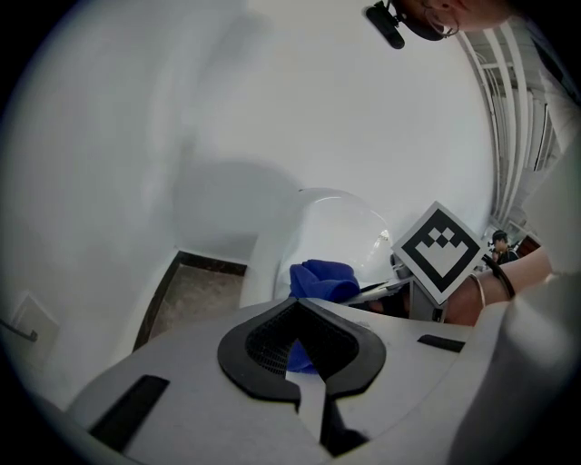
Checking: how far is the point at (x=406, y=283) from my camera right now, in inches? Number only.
3.9
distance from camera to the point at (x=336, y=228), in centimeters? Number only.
29.5
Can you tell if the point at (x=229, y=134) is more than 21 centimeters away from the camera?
Yes
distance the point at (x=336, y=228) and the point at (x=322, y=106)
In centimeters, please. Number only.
44.9
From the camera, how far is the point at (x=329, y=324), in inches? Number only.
2.7
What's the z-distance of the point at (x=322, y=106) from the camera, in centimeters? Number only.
38.3
